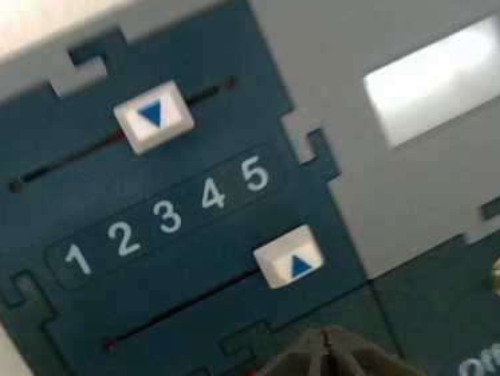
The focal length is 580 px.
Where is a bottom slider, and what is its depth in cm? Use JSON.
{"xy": [288, 261], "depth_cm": 17.4}
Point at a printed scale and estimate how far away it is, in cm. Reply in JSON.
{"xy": [165, 214], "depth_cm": 17.8}
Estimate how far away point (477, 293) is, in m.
0.206
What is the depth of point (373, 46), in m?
0.181
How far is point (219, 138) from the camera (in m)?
0.177
